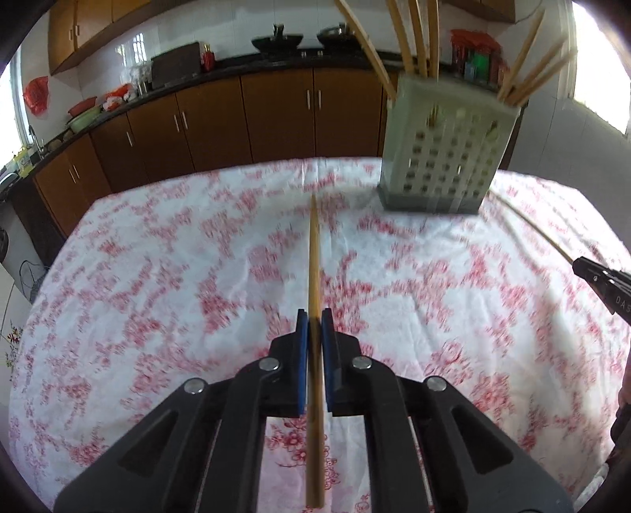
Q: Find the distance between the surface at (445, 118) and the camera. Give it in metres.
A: 0.164
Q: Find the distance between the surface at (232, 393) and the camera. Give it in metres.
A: 0.062
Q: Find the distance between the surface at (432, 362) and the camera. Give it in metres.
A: 0.139
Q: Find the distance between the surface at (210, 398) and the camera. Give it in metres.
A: 0.063
